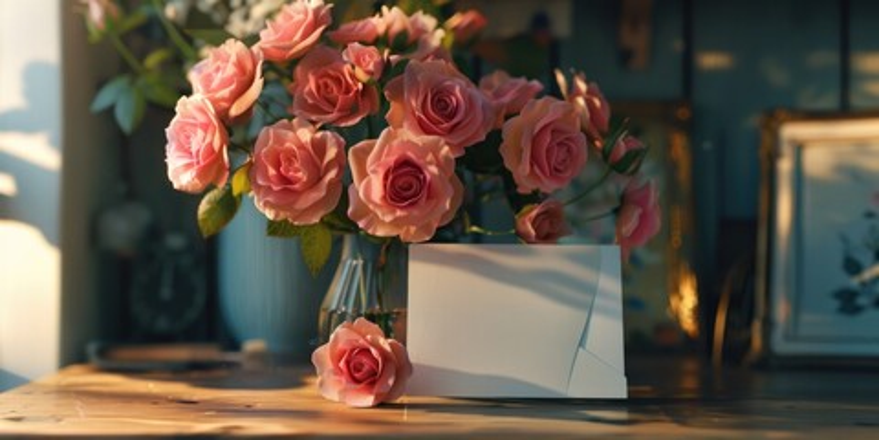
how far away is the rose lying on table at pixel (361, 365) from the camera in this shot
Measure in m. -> 1.404 meters from the camera.
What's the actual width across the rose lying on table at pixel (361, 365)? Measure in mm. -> I'd put it at 67 millimeters.
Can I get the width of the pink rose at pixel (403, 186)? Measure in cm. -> Somewhere near 7.4 centimeters.
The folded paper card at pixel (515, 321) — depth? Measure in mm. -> 1436 millimeters.
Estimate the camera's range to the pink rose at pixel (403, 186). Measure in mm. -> Around 1382 millimeters.
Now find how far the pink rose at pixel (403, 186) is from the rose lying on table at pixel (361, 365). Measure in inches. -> Looks like 4.9 inches.
